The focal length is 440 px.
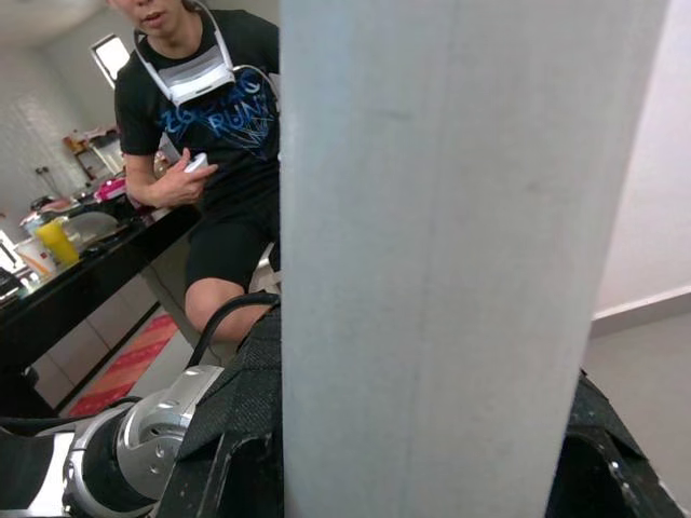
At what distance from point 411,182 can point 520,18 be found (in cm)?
1.8

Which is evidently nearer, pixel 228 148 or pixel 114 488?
pixel 114 488

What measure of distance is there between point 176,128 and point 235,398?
3.920ft

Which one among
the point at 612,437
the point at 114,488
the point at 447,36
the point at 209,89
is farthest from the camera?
the point at 209,89

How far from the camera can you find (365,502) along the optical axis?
58 mm

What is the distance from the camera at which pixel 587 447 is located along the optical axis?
0.204 feet

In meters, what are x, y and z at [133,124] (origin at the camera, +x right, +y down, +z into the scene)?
(-0.566, -0.331, 1.132)

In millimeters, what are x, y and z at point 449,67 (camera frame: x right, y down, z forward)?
(9, -17, 41)

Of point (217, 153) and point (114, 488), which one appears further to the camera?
point (217, 153)

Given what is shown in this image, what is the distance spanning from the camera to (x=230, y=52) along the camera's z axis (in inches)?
41.94

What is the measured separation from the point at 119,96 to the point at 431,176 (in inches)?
50.27

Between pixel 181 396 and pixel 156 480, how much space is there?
0.052 m

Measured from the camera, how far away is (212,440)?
0.062 meters

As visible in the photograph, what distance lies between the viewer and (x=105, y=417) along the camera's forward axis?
27.8 cm

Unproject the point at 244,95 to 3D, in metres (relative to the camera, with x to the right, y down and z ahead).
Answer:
(-0.268, -0.396, 1.105)

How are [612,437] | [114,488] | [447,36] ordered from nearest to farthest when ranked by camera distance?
1. [447,36]
2. [612,437]
3. [114,488]

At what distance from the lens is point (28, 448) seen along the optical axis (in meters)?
0.271

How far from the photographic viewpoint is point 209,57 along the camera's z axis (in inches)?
41.43

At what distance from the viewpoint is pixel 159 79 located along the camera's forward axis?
1.056 metres

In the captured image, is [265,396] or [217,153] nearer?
[265,396]

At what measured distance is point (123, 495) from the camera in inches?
10.05

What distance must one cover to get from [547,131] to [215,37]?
3.829 ft

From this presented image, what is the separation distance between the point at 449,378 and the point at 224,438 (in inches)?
1.30
